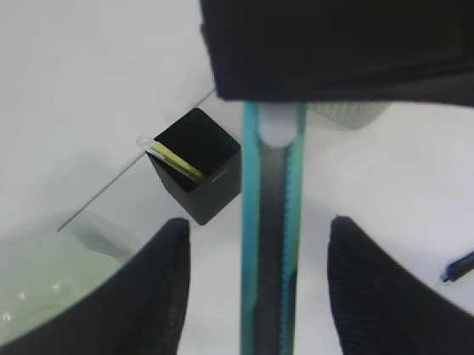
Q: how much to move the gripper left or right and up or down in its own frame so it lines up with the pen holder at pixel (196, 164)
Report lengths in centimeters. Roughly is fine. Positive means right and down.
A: [-7, 15]
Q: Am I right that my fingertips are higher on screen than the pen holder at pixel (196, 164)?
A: no
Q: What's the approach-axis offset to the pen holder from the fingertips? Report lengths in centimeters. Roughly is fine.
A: 38
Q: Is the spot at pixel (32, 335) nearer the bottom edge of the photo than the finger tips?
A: yes
